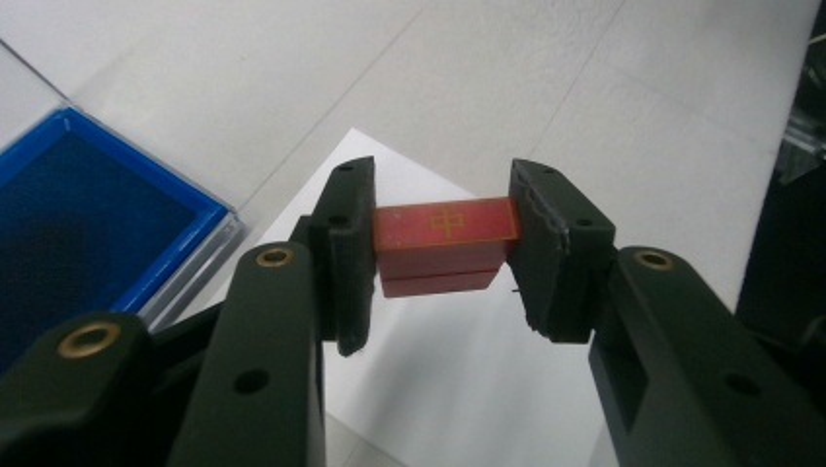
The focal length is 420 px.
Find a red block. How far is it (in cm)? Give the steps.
Pixel: (443, 242)
Endpoints: (377, 253), (517, 241)
Span in pixels = √((517 - 377)² + (253 - 241)²) = 141 px
Physical span ≈ 3.2 cm
Distance from the camera = focal length × physical span / span in pixels = 420 × 3.2 / 141 = 9.5 cm
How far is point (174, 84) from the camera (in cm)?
19.9
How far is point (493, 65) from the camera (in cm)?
22.2
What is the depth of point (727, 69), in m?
0.238
